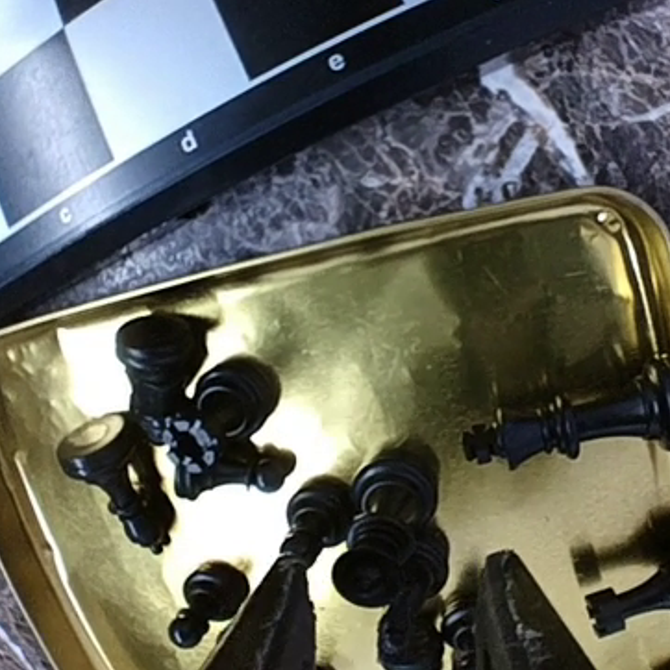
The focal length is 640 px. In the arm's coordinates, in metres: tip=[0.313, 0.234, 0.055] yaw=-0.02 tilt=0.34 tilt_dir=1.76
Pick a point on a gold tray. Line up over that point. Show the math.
Gold tray: pixel (413, 328)
Spot straight below the gripper: (403, 537)
Error right in the image ≈ 0.000 m
Error up in the image ≈ 0.034 m
Image right, in the arm's axes = (cos(yaw), sin(yaw)) = (cos(-0.02), sin(-0.02)) = (1.000, -0.020)
Image up, in the arm's axes = (-sin(yaw), cos(yaw)) = (0.020, 1.000)
Move = error right × image right + error up × image up = 0.000 × (1.000, -0.020) + 0.034 × (0.020, 1.000) = (0.001, 0.034) m
Target = tip + move = (0.313, 0.234) + (0.001, 0.034) = (0.314, 0.268) m
Length of the move = √(0.001² + 0.034²) = 0.034 m
Lined up before the move (within 0.02 m)? 0.034 ≥ 0.02, so no
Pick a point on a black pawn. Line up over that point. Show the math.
Black pawn: pixel (215, 587)
Spot straight below the gripper: (403, 537)
Error right in the image ≈ -0.047 m
Error up in the image ≈ -0.033 m
Image right, in the arm's axes = (cos(yaw), sin(yaw)) = (cos(-0.02), sin(-0.02)) = (1.000, -0.020)
Image up, in the arm's axes = (-sin(yaw), cos(yaw)) = (0.020, 1.000)
Move = error right × image right + error up × image up = -0.047 × (1.000, -0.020) + (-0.033) × (0.020, 1.000) = (-0.048, -0.032) m
Target = tip + move = (0.313, 0.234) + (-0.048, -0.032) = (0.265, 0.202) m
Length of the move = √((-0.048)² + (-0.032)²) = 0.058 m
Lined up before the move (within 0.02 m)? 0.058 ≥ 0.02, so no
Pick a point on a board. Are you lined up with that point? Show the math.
Board: pixel (87, 17)
Spot straight below the gripper: (403, 537)
Error right in the image ≈ -0.064 m
Error up in the image ≈ 0.100 m
Image right, in the arm's axes = (cos(yaw), sin(yaw)) = (cos(-0.02), sin(-0.02)) = (1.000, -0.020)
Image up, in the arm's axes = (-sin(yaw), cos(yaw)) = (0.020, 1.000)
Move = error right × image right + error up × image up = -0.064 × (1.000, -0.020) + 0.100 × (0.020, 1.000) = (-0.062, 0.101) m
Target = tip + move = (0.313, 0.234) + (-0.062, 0.101) = (0.251, 0.335) m
Length of the move = √((-0.062)² + 0.101²) = 0.119 m
Lined up (within 0.02 m)? 0.119 ≥ 0.02, so no
